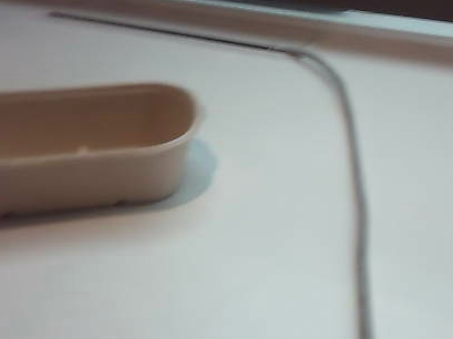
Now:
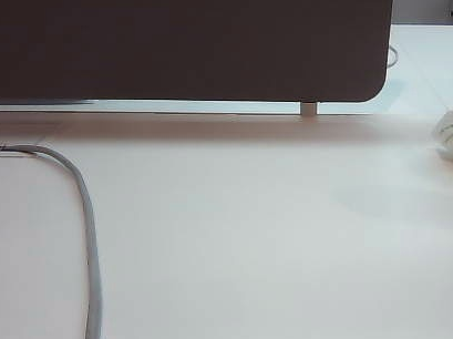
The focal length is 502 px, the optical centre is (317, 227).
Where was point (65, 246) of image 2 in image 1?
[332, 153]
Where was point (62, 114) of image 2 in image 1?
[321, 23]
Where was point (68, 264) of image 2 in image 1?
[335, 171]
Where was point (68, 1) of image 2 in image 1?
out of view
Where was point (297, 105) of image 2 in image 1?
out of view
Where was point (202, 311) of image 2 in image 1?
out of view
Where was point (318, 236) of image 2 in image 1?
out of view
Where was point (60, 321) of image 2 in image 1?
[332, 224]
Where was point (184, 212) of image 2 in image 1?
[445, 141]
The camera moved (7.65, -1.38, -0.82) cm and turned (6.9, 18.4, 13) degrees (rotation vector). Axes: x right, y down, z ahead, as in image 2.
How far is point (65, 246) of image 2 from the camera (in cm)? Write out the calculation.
Match in image 1: (332, 153)
Lens distortion: small
With the camera's turn undone = (332, 153) rotated by (-6.9, -18.4, -13) degrees = (157, 229)
Disparity in x = 157 - 65 = 92 px
Pixels from centre = 157 - 317 = -160 px
Depth = (focal length * move right - pixels from centre * move ahead) / disparity = (502 * 7.65 - (-160) * (-0.82)) / 92 = (3840.3 - 131.2) / 92 = 3709.1 / 92 = 40.3 cm
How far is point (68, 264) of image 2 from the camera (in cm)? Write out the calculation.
Match in image 1: (335, 171)
Lens distortion: small
With the camera's turn undone = (335, 171) rotated by (-6.9, -18.4, -13) degrees = (165, 247)
Disparity in x = 165 - 68 = 97 px
Pixels from centre = 165 - 317 = -152 px
Depth = (focal length * move right - pixels from centre * move ahead) / disparity = (502 * 7.65 - (-152) * (-0.82)) / 97 = (3840.3 - 124.64) / 97 = 3715.66 / 97 = 38.3 cm
